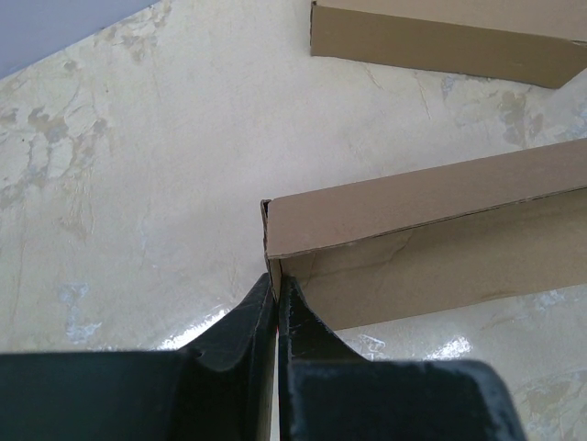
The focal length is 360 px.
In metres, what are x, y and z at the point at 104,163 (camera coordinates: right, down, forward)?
(-0.196, -0.060, 0.357)

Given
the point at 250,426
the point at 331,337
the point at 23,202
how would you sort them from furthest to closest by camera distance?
the point at 23,202
the point at 331,337
the point at 250,426

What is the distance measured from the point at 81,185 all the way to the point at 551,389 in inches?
18.78

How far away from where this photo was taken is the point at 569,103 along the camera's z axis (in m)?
0.361

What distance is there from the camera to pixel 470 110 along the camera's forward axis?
0.361 metres

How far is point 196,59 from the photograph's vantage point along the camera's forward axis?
14.89 inches

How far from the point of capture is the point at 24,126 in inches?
14.42

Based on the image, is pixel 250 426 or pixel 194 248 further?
pixel 194 248

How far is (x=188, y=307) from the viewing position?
0.328 metres

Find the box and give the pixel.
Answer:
(412, 234)

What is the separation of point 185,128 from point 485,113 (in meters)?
0.306

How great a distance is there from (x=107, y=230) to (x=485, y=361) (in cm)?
37.1

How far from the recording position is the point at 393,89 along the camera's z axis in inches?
14.47

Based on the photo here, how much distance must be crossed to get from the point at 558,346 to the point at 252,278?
0.282 m

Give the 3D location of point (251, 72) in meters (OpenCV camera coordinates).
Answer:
(-0.050, -0.159, 0.374)

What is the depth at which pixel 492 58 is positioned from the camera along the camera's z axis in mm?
340

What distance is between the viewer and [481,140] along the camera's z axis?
1.166 feet

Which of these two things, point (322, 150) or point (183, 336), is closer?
point (183, 336)
